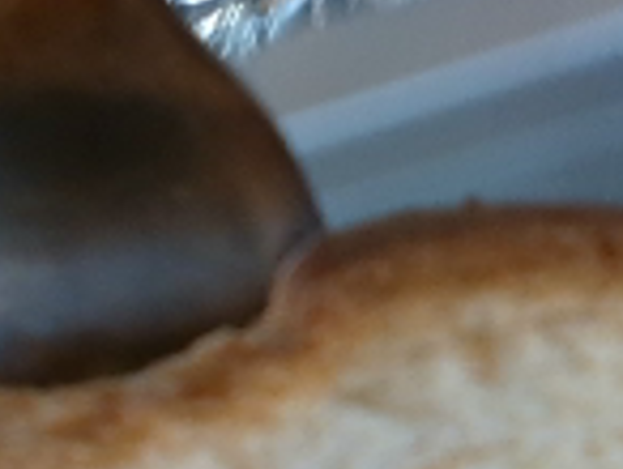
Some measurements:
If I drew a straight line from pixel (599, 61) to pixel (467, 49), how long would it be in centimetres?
1.5
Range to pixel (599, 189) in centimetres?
15.4
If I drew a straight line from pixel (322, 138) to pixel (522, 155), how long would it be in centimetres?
2.3
